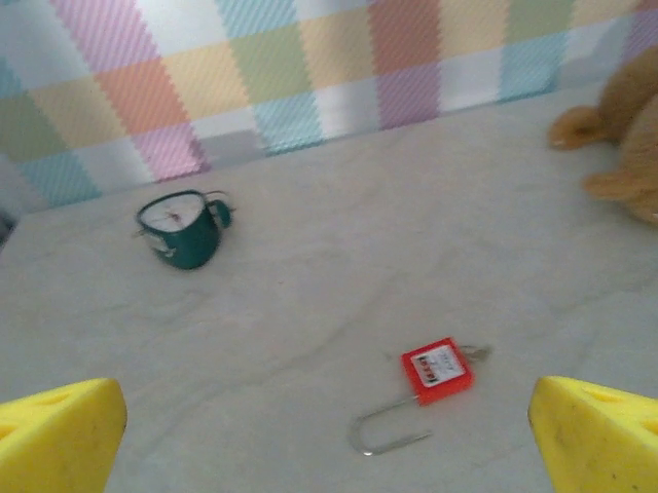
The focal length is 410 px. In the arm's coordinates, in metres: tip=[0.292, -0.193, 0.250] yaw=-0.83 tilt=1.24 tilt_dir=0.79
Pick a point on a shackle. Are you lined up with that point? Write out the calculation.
Shackle: pixel (356, 429)
Going straight down, the gripper lands: below the image
Error right in the image ~ -0.009 m
Error up in the image ~ 0.082 m
Image right, in the arm's axes = (cos(yaw), sin(yaw)) = (cos(-0.83), sin(-0.83)) = (0.675, -0.738)
Image up, in the arm's axes = (-sin(yaw), cos(yaw)) = (0.738, 0.675)
Move = error right * image right + error up * image up = -0.009 * (0.675, -0.738) + 0.082 * (0.738, 0.675) = (0.054, 0.062) m
Target = tip + move = (0.292, -0.193) + (0.054, 0.062) = (0.346, -0.131) m
Distance to move = sqrt(0.054**2 + 0.062**2) = 0.082 m
Lined up (within 0.02 m)? 0.082 >= 0.02, so no
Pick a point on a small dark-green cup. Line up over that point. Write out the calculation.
Small dark-green cup: pixel (177, 228)
Going straight down, the gripper lands: below the image
Error right in the image ~ -0.185 m
Error up in the image ~ 0.285 m
Image right, in the arm's axes = (cos(yaw), sin(yaw)) = (cos(-0.83), sin(-0.83)) = (0.675, -0.738)
Image up, in the arm's axes = (-sin(yaw), cos(yaw)) = (0.738, 0.675)
Move = error right * image right + error up * image up = -0.185 * (0.675, -0.738) + 0.285 * (0.738, 0.675) = (0.085, 0.329) m
Target = tip + move = (0.292, -0.193) + (0.085, 0.329) = (0.377, 0.136) m
Distance to move = sqrt(0.085**2 + 0.329**2) = 0.340 m
Lined up before the move (within 0.02 m)? 0.340 >= 0.02, so no
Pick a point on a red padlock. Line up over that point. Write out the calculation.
Red padlock: pixel (437, 372)
Going straight down, the gripper lands: below the image
Error right in the image ~ 0.058 m
Error up in the image ~ 0.111 m
Image right, in the arm's axes = (cos(yaw), sin(yaw)) = (cos(-0.83), sin(-0.83)) = (0.675, -0.738)
Image up, in the arm's axes = (-sin(yaw), cos(yaw)) = (0.738, 0.675)
Move = error right * image right + error up * image up = 0.058 * (0.675, -0.738) + 0.111 * (0.738, 0.675) = (0.121, 0.032) m
Target = tip + move = (0.292, -0.193) + (0.121, 0.032) = (0.413, -0.161) m
Distance to move = sqrt(0.121**2 + 0.032**2) = 0.125 m
Lined up before the move (within 0.02 m)? 0.125 >= 0.02, so no
